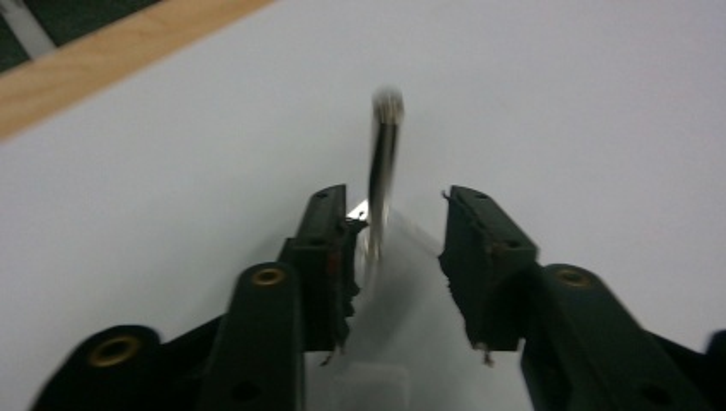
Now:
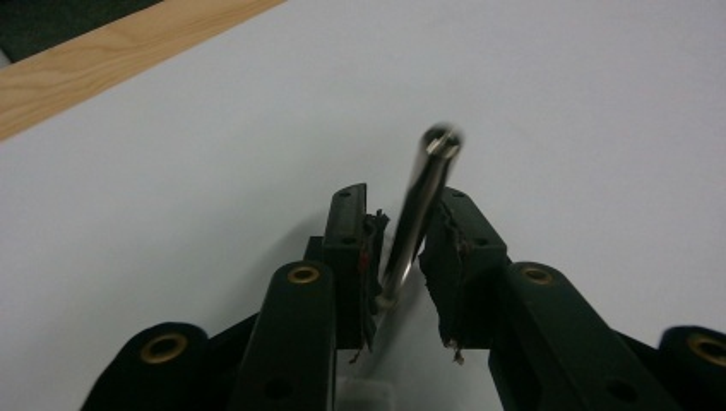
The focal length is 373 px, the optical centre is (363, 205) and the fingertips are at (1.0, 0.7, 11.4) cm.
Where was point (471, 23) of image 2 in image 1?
[477, 13]
